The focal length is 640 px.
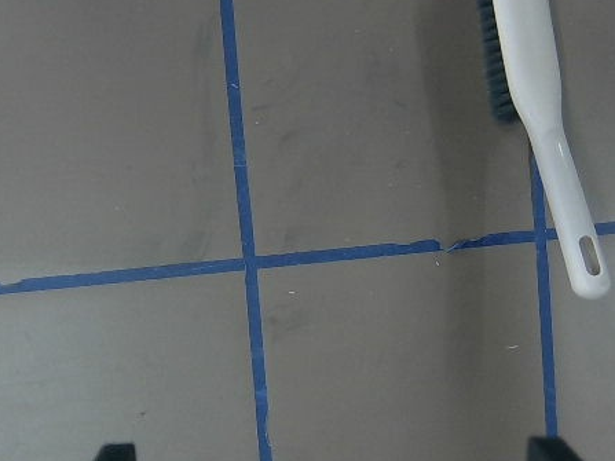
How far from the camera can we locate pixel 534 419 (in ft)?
1.768

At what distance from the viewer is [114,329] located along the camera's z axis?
49.2cm

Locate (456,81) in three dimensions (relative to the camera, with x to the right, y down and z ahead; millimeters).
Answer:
(119, -119, 512)

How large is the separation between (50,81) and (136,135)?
0.249ft

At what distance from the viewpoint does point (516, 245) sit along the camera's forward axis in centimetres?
52.7

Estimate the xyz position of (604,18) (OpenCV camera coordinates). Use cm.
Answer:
(24.2, -17.3, 52.3)

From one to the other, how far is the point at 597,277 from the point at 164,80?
34.4 cm

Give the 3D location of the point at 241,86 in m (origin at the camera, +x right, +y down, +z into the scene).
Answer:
(-0.052, -0.113, 0.492)

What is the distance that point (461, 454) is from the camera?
0.533 metres

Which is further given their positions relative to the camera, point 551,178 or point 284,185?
point 284,185

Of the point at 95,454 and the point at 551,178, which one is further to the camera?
the point at 95,454

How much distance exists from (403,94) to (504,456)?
1.018 ft

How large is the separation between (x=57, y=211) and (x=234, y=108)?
15.8 cm

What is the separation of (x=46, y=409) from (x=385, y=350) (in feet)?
0.890

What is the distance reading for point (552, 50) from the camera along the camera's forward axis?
46.7 centimetres

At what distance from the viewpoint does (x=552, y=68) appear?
46.7 centimetres

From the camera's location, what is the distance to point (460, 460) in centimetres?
53.3

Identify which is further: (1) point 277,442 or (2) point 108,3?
(1) point 277,442

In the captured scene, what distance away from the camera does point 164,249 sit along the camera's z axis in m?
0.493

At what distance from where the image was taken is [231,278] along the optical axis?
1.644 ft

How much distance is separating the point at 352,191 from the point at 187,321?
0.544 ft
